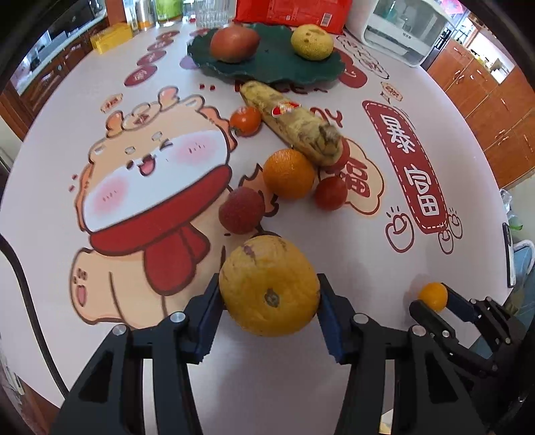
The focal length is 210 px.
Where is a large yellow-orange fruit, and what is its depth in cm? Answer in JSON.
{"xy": [268, 283], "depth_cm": 8.7}
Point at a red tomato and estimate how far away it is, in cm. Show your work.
Location: (330, 193)
Endpoints: (325, 178), (335, 209)
Span in the image = sqrt((335 - 325)^2 + (209 - 178)^2) = 33 px
True span: about 2.6 cm
Distance from the camera = focal length * true span / span in the image = 210 * 2.6 / 33 = 16.5 cm
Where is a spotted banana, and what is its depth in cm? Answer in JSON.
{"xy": [294, 125], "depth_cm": 14.1}
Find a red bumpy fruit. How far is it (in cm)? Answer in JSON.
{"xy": [241, 210], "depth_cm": 13.4}
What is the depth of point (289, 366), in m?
0.131
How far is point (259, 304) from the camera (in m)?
0.086
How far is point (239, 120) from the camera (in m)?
0.166
